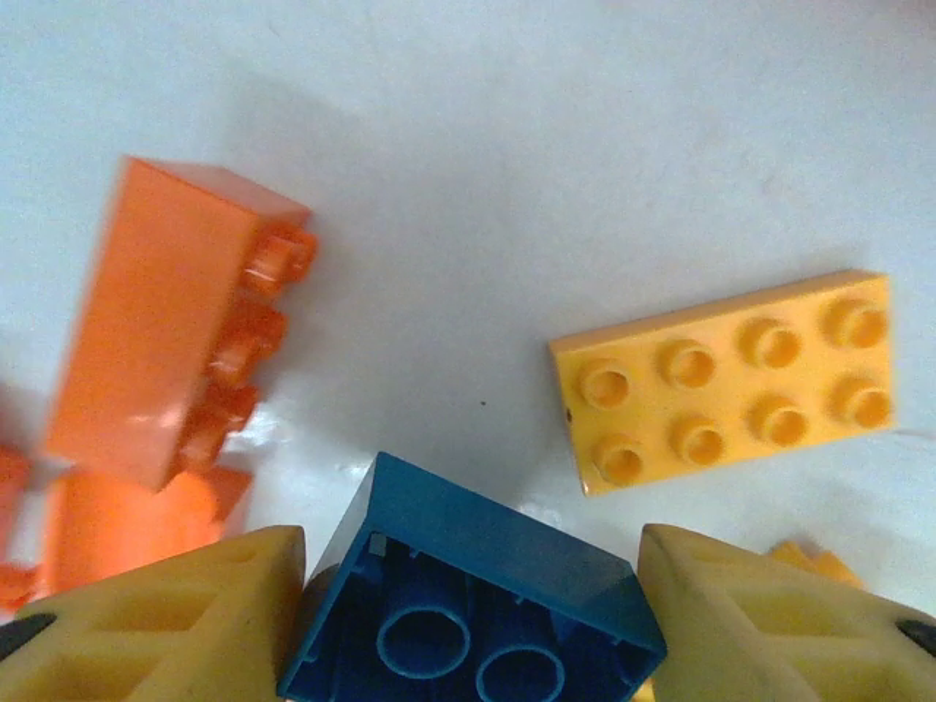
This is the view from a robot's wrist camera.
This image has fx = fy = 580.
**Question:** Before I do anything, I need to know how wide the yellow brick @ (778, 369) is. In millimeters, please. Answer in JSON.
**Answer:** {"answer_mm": 32}

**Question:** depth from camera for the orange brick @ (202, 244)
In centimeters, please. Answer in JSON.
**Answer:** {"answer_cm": 7.9}

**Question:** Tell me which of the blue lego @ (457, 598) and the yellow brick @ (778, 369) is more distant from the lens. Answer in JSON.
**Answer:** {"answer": "yellow brick"}

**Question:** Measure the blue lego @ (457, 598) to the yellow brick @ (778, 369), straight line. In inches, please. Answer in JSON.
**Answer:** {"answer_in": 2.9}

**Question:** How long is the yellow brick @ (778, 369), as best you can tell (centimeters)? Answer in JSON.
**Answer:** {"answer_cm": 6.2}

